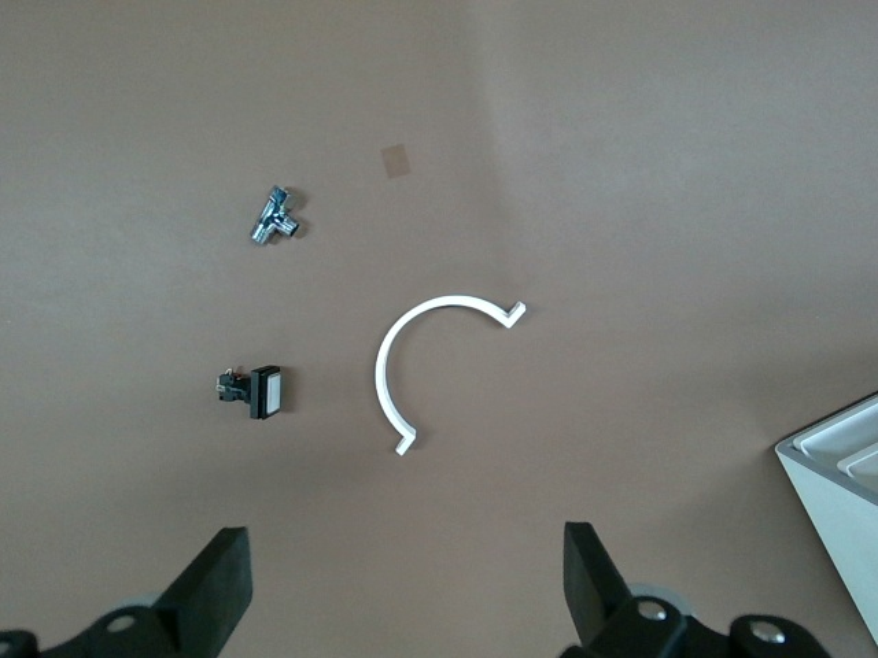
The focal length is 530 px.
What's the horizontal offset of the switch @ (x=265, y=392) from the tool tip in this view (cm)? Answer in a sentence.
The lateral offset of the switch @ (x=265, y=392) from the gripper fingertips is 16.8 cm to the left.
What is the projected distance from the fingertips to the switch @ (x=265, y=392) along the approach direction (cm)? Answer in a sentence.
Looking down the gripper's axis, the fingertips are behind the switch @ (x=265, y=392) by 36.5 cm.
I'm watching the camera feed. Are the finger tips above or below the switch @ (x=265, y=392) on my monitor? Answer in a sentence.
The finger tips appear below the switch @ (x=265, y=392) in the image.
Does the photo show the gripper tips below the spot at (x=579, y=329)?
Yes.
